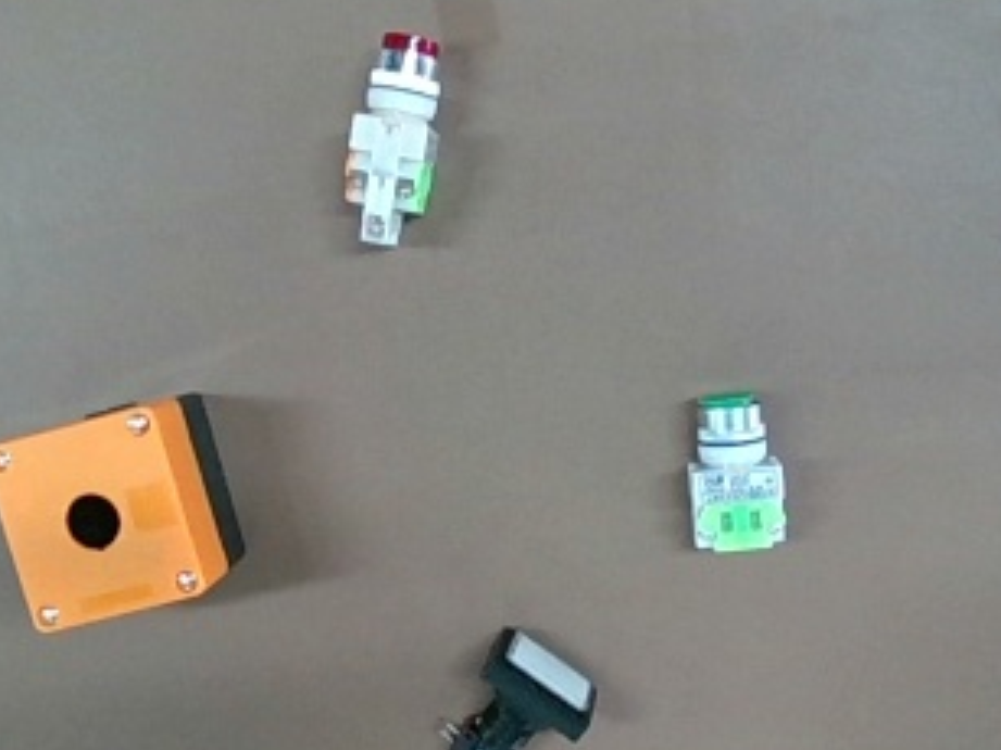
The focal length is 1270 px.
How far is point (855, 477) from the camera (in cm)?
54.5
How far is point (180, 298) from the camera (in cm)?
54.1
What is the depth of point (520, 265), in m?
0.54
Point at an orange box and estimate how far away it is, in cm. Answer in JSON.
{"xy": [119, 516], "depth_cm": 50.0}
